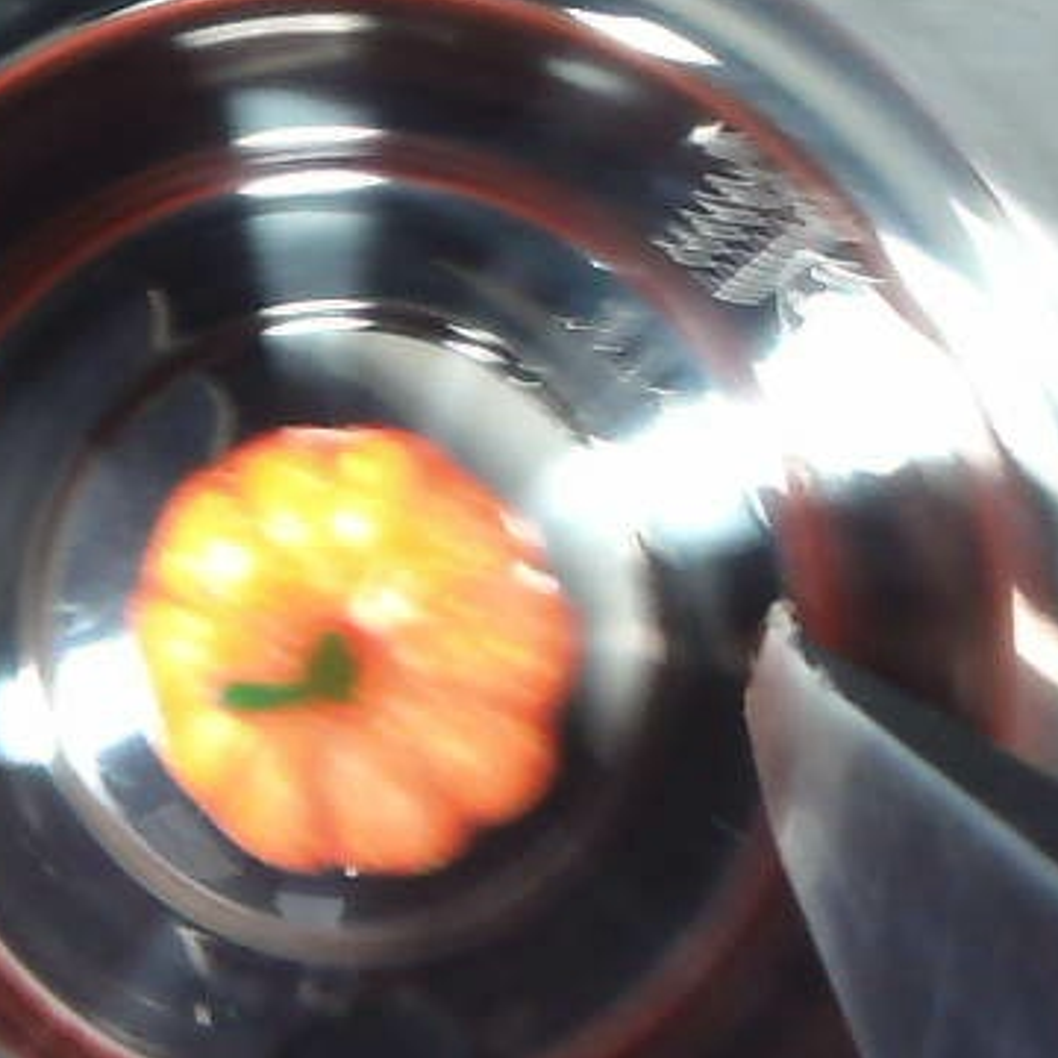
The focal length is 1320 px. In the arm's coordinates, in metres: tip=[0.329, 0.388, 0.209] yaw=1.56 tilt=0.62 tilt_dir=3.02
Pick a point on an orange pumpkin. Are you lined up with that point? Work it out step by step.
Orange pumpkin: at (354, 642)
Where the gripper would land if it went straight down: (311, 683)
Offset right in the picture: about 0.007 m
Offset up in the picture: about 0.007 m
Picture right, in the arm's axes = (cos(yaw), sin(yaw)) = (cos(1.56), sin(1.56)) = (0.011, 1.000)
Picture up, in the arm's axes = (-sin(yaw), cos(yaw)) = (-1.000, 0.011)
Move = offset right * picture right + offset up * picture up = 0.007 * (0.011, 1.000) + 0.007 * (-1.000, 0.011) = (-0.007, 0.007) m
Target = tip + move = (0.329, 0.388) + (-0.007, 0.007) = (0.322, 0.395) m
Length of the move = sqrt((-0.007)^2 + 0.007^2) = 0.010 m
Lined up (within 0.02 m)? 0.010 < 0.02, so yes
